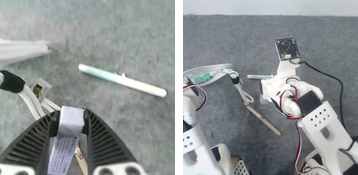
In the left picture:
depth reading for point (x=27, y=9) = 15.5 inches
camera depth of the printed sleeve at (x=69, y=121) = 4.8 inches
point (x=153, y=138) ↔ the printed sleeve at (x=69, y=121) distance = 6.7 inches
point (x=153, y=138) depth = 9.7 inches
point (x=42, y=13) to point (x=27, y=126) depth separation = 3.3 inches
